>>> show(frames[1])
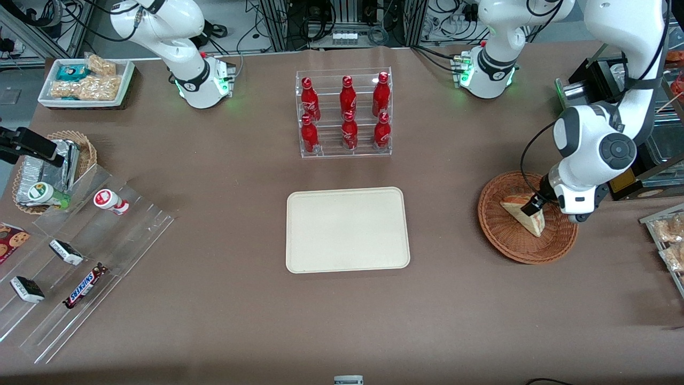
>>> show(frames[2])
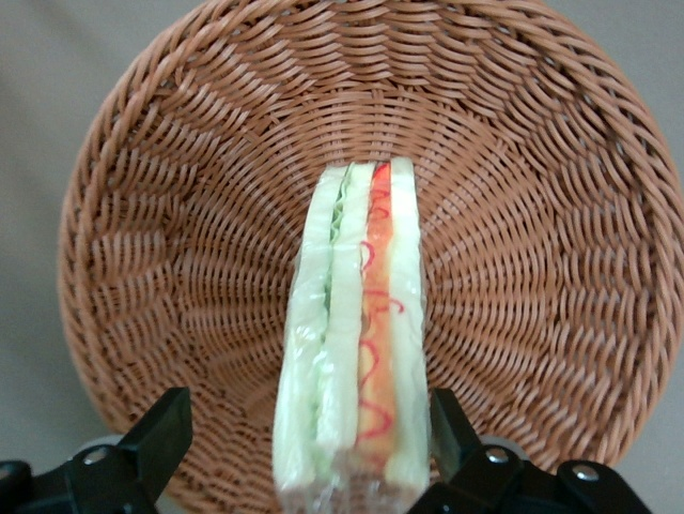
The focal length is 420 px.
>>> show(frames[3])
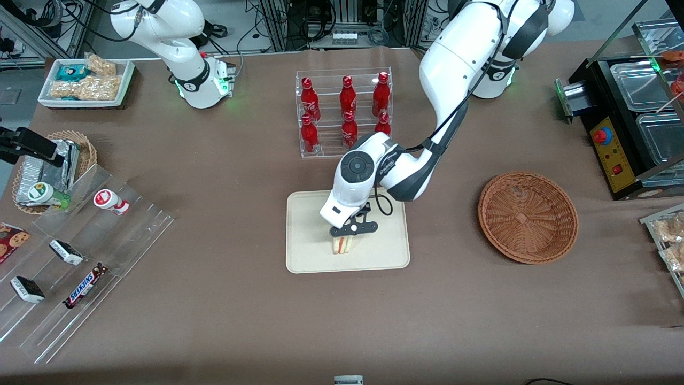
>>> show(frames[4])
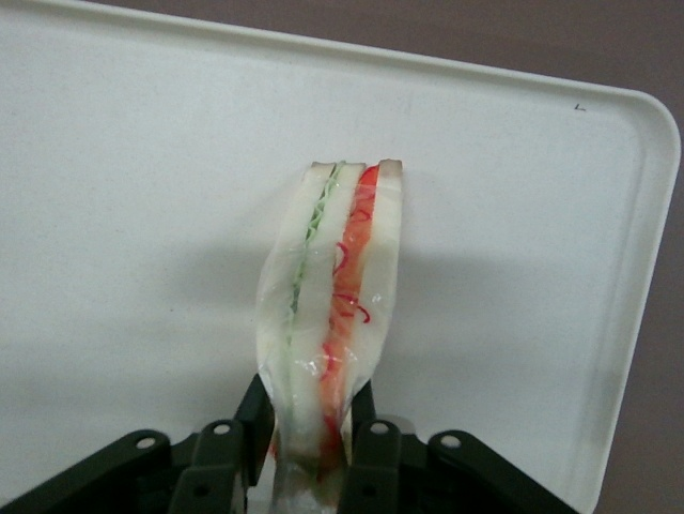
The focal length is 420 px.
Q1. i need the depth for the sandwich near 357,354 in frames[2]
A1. 141 mm, roughly.

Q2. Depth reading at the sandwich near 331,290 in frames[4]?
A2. Estimated at 142 mm.

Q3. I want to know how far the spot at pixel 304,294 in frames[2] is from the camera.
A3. 160 mm.

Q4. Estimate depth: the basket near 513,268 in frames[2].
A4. The depth is 227 mm.

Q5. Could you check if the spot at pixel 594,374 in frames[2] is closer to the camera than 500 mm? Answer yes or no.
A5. Yes

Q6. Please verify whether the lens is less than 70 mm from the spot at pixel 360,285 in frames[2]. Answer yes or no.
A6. No

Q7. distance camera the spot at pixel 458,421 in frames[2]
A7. It's 123 mm away.

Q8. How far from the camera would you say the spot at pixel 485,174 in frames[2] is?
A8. Close to 219 mm.

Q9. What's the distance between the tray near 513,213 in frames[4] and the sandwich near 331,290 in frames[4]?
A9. Around 127 mm.

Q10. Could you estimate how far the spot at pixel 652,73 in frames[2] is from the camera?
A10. It's about 213 mm away.

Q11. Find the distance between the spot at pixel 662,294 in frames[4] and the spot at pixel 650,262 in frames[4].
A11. It comes to 27 mm.

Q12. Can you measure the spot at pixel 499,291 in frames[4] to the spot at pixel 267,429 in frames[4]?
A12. Close to 145 mm.

